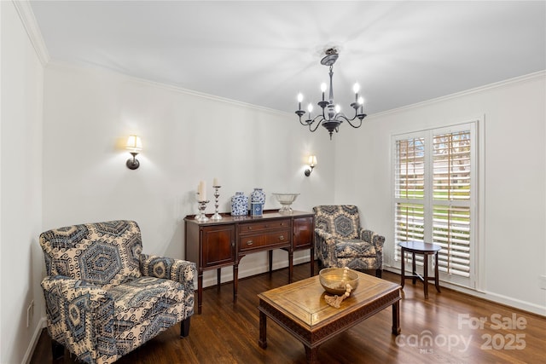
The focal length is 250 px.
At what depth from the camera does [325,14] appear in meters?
1.75

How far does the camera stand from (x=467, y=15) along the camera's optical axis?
5.75 feet

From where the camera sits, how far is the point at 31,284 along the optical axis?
204 cm

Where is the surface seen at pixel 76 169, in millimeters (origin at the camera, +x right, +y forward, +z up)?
(-1945, 2502, 127)

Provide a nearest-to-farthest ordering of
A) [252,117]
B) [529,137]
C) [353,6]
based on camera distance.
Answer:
[353,6], [529,137], [252,117]

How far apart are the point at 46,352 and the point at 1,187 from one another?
1477 millimetres

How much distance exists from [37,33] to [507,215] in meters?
4.78

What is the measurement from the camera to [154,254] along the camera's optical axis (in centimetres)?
295

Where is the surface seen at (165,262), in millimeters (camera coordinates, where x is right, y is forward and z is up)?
(-973, 2299, -736)

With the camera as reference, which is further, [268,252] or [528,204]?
[268,252]

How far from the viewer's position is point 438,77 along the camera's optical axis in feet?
8.97

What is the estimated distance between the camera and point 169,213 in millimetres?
3045

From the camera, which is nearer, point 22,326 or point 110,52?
point 22,326

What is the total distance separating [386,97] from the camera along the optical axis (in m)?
3.36

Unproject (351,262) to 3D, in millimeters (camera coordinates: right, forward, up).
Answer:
(1041, 3375, -1081)

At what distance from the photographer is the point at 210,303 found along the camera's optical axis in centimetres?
287

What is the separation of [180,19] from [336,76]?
160 cm

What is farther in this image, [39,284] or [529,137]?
[529,137]

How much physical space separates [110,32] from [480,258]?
14.5ft

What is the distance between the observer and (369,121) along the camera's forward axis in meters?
4.21

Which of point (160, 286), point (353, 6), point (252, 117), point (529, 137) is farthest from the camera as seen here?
point (252, 117)

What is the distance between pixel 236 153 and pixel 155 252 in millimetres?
1620

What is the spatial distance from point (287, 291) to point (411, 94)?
285 cm
